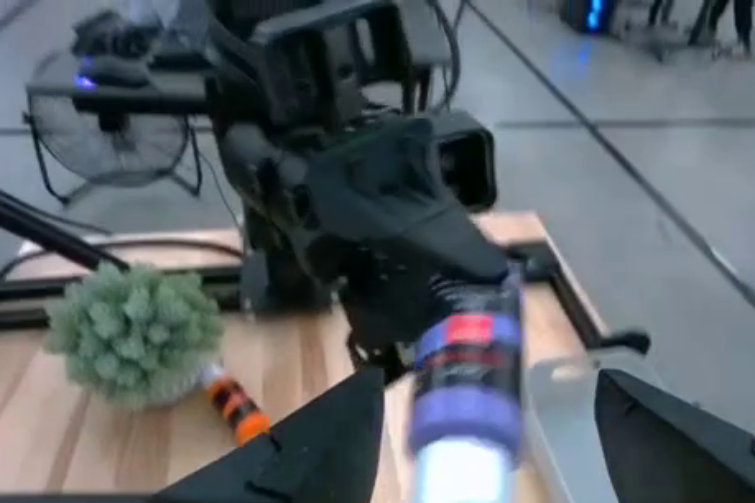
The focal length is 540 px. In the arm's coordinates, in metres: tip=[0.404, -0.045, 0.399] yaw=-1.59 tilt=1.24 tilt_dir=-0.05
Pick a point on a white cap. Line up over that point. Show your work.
White cap: at (464, 467)
Going straight down, the gripper lands at: (469, 483)
Error right in the picture ≈ -0.001 m
Error up in the picture ≈ 0.005 m
Picture right, in the arm's axes = (cos(yaw), sin(yaw)) = (cos(-1.59), sin(-1.59)) = (-0.019, -1.000)
Picture up, in the arm's axes = (-sin(yaw), cos(yaw)) = (1.000, -0.019)
Move = error right · picture right + error up · picture up = -0.001 · (-0.019, -1.000) + 0.005 · (1.000, -0.019) = (0.005, 0.001) m
New position = tip + move = (0.404, -0.045) + (0.005, 0.001) = (0.409, -0.044) m
Distance to move = √(0.005² + 0.001²) = 0.005 m
Lined up before moving (within 0.02 m)? 0.005 < 0.02, so yes
